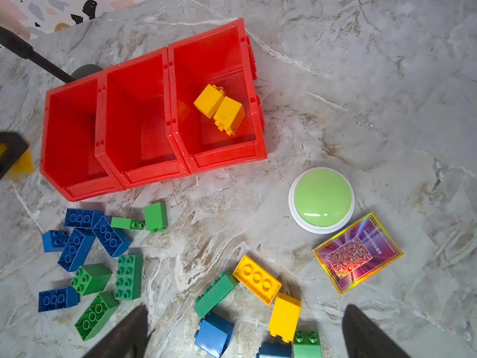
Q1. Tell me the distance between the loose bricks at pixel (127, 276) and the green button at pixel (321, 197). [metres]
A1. approx. 0.316 m

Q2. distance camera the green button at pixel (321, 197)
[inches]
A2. approx. 11.0 in

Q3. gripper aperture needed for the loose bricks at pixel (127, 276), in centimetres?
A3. approx. 3.9 cm

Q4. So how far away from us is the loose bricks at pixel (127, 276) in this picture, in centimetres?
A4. approx. 34.7 cm

